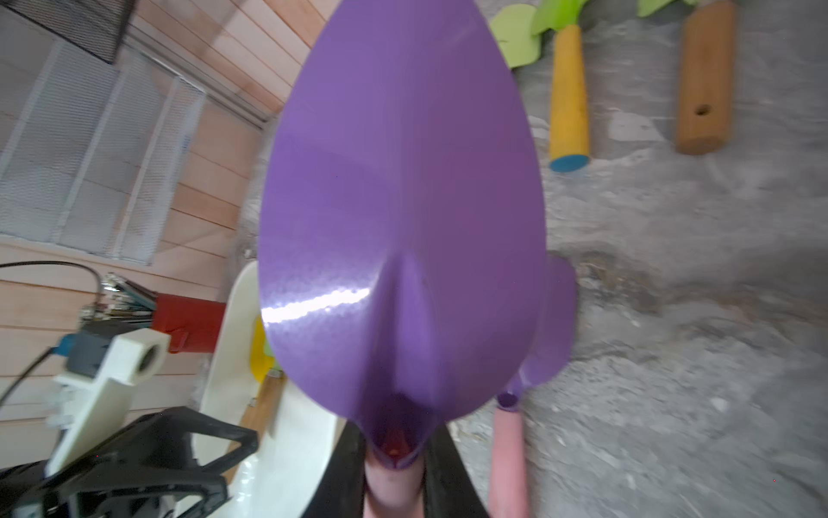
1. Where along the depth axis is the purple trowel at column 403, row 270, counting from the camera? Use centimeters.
About 6.3 centimeters
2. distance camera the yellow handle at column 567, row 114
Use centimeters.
About 20.5 centimeters
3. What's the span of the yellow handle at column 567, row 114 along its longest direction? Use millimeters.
About 102 millimeters
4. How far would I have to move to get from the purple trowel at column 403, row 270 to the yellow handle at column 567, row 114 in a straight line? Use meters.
About 0.210 meters
